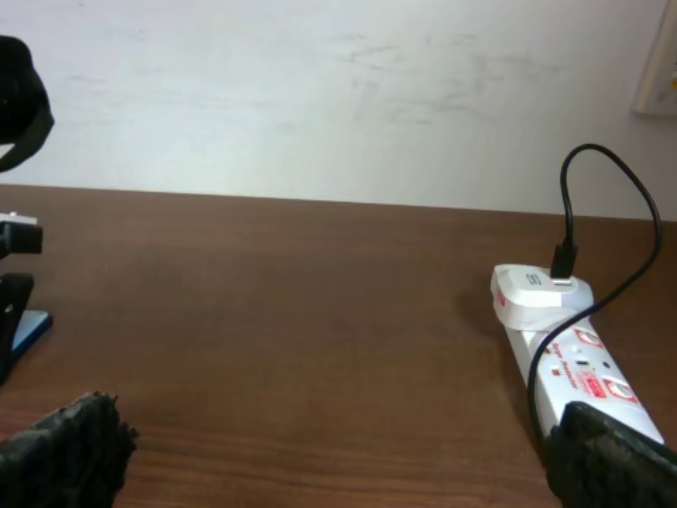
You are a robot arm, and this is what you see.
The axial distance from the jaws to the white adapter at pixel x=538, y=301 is 22.7 cm.
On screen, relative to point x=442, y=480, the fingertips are higher.
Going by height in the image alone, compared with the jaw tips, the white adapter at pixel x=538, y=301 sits higher.
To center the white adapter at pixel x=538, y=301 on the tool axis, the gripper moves 14.7 cm right and 10.5 cm down.
